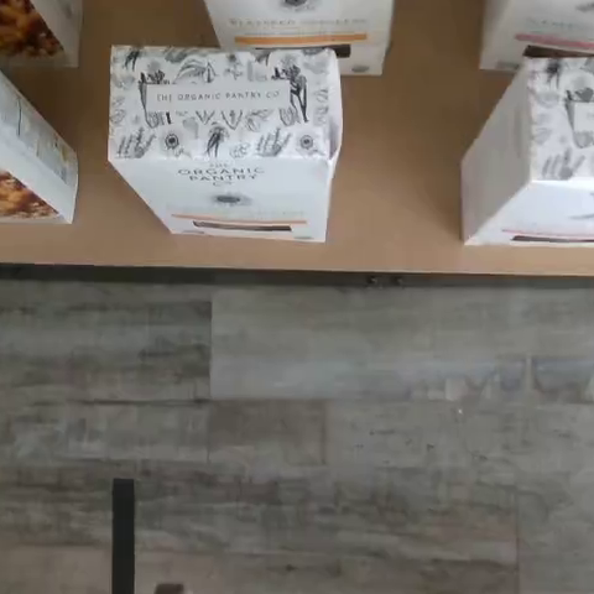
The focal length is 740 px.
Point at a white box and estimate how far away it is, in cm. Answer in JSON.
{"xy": [225, 139], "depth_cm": 39.1}
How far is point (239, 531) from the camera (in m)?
0.61
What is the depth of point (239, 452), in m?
0.62
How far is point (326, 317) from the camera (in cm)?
63.1
